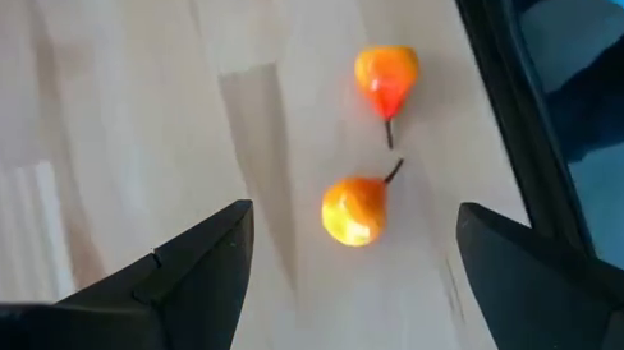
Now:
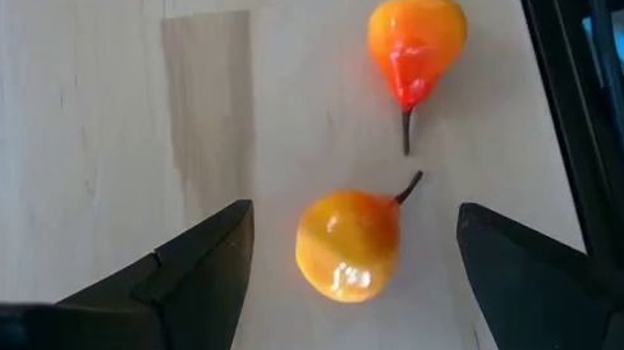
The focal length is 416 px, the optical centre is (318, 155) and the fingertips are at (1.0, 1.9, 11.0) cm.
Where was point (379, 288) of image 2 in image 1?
[376, 236]
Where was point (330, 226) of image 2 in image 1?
[342, 201]
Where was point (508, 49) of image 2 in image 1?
[458, 67]
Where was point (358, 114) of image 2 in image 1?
[357, 122]
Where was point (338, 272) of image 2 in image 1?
[348, 229]
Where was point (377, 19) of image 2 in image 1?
[359, 65]
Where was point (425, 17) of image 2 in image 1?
[390, 63]
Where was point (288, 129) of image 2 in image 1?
[310, 138]
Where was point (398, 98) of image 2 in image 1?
[380, 114]
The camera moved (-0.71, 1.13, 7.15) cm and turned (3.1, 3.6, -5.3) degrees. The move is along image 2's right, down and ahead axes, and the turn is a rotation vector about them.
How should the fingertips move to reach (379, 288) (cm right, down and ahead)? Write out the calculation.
Same point in image 1: (376, 236)
Lens distortion: small
With the camera's turn undone = (376, 236) rotated by (-3.1, -3.6, 5.3) degrees = (341, 263)
Shift in x = 341 - 379 = -38 px
Pixels from centre = 341 - 318 = 23 px
Depth = (focal length * move right - pixels from centre * move ahead) / shift = (416 * (-0.71) - 23 * 7.15) / (-38) = (-295.36 - 164.45) / (-38) = -459.81 / (-38) = 12.1 cm
Right of the camera = (x - centre x) * depth / focal length = (379 - 318) * 12.1 / 416 = 1.8 cm
Down from the camera = (y - centre y) * depth / focal length = (288 - 155) * 12.1 / 416 = 3.9 cm
From the fingertips = (right, down, depth) - fingertips = (1.8, 3.9, 12.1) - (1.0, 1.9, 11.0) = (0.8, 2.0, 1.1) cm
Between the fingers? no
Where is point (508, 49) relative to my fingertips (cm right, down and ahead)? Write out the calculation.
Same point in image 1: (458, 67)
Lens distortion: small
With the camera's turn undone = (458, 67) rotated by (-3.1, -3.6, 5.3) degrees = (435, 103)
Shift in x = 435 - 508 = -73 px
Pixels from centre = 435 - 318 = 117 px
Depth = (focal length * move right - pixels from centre * move ahead) / shift = (416 * (-0.71) - 117 * 7.15) / (-73) = (-295.36 - 836.55) / (-73) = -1131.91 / (-73) = 15.5 cm
Right of the camera = (x - centre x) * depth / focal length = (508 - 318) * 15.5 / 416 = 7.1 cm
Down from the camera = (y - centre y) * depth / focal length = (49 - 155) * 15.5 / 416 = -3.9 cm
From the fingertips = (right, down, depth) - fingertips = (7.1, -3.9, 15.5) - (1.0, 1.9, 11.0) = (6.1, -5.8, 4.5) cm
Between the fingers? no
